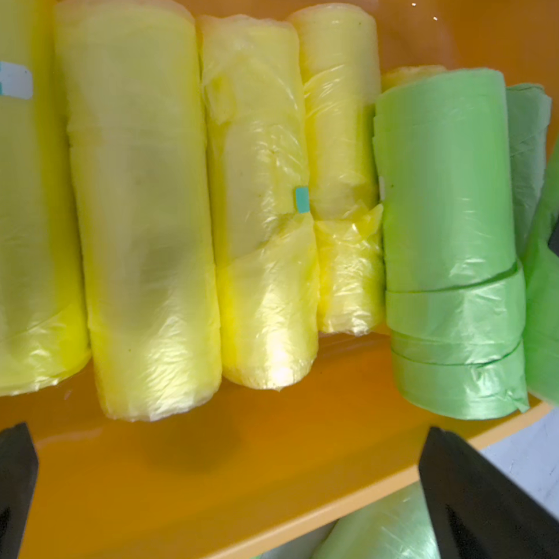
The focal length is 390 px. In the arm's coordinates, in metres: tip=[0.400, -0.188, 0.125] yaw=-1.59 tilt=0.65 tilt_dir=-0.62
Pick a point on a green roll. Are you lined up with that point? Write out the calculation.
Green roll: at (448, 239)
Where the gripper would land, going straight down: (193, 391)
Error right in the image ≈ 0.083 m
Error up in the image ≈ 0.052 m
Image right, in the arm's axes = (cos(yaw), sin(yaw)) = (cos(-1.59), sin(-1.59)) = (-0.019, -1.000)
Image up, in the arm's axes = (-sin(yaw), cos(yaw)) = (1.000, -0.019)
Move = error right × image right + error up × image up = 0.083 × (-0.019, -1.000) + 0.052 × (1.000, -0.019) = (0.050, -0.084) m
New position = tip + move = (0.400, -0.188) + (0.050, -0.084) = (0.450, -0.272) m
Distance to move = √(0.050² + (-0.084)²) = 0.098 m
Lined up (within 0.02 m)? 0.098 ≥ 0.02, so no
